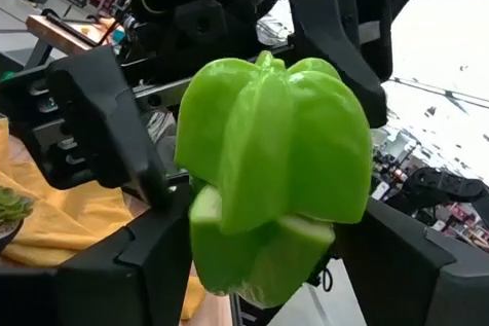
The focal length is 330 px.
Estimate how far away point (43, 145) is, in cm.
14.6
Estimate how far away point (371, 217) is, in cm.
8.2
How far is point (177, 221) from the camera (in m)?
0.080
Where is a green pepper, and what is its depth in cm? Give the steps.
Position in the image: (273, 132)
Opposite edges: (176, 149), (369, 131)
Apparent span = sqrt((369 - 176)**2 + (149 - 131)**2) = 194 px
Real span ~ 4.8 cm
Depth = focal length * real span / apparent span = 330 * 4.8 / 194 = 8.2 cm
